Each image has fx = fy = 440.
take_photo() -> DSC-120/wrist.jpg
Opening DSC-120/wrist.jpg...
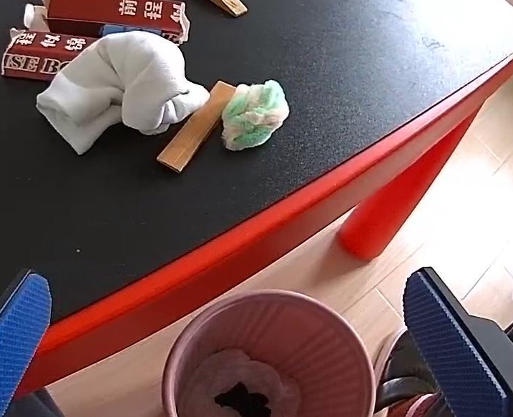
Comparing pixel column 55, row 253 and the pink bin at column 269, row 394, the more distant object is the pink bin at column 269, row 394.
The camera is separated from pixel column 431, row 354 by 95 mm.
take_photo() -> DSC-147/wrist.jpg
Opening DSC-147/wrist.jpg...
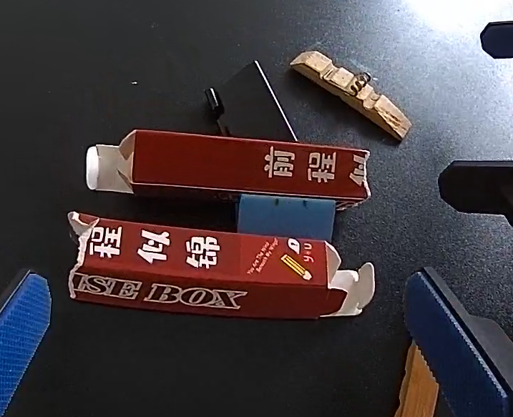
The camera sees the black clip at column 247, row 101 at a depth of 161 mm.
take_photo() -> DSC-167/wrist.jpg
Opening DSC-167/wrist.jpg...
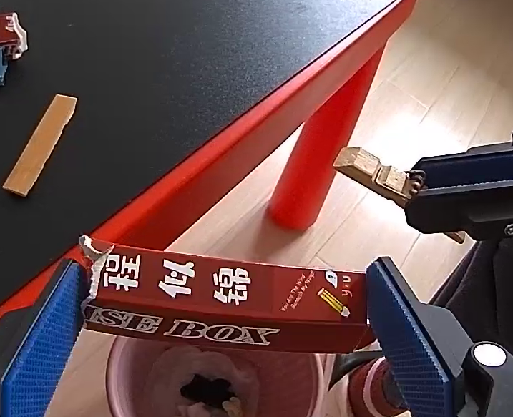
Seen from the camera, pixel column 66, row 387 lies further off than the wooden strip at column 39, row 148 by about 354 mm.
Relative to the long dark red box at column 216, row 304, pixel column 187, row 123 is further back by 99 mm.
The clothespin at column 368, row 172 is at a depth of 158 mm.
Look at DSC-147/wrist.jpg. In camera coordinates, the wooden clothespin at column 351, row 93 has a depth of 178 mm.
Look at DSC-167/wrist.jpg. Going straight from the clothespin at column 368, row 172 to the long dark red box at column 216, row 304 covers 79 mm.
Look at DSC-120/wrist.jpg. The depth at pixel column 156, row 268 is 162 mm.
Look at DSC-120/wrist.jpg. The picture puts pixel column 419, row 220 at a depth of 808 mm.
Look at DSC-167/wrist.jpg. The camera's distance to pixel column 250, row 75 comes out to 238 mm.
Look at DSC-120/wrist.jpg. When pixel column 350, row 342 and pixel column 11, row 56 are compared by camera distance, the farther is pixel column 350, row 342.
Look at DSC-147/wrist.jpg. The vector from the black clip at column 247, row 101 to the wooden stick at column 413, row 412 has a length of 123 mm.
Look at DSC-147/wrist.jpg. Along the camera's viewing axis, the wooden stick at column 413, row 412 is 123 mm out.
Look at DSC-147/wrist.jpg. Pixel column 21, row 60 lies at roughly 168 mm from the camera.
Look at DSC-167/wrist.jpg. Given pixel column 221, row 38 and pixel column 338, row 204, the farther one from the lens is pixel column 338, row 204.
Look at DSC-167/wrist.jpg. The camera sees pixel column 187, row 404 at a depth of 542 mm.
